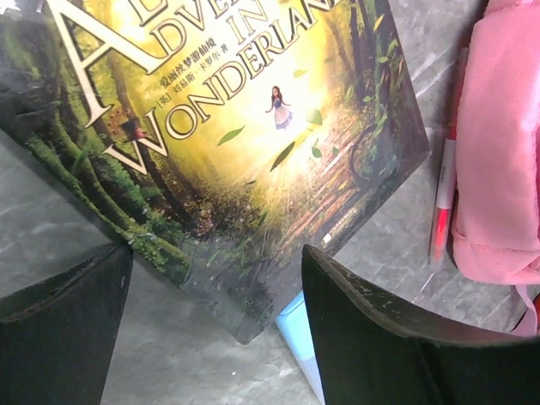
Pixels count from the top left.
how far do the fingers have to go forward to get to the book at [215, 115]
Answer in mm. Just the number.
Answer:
30
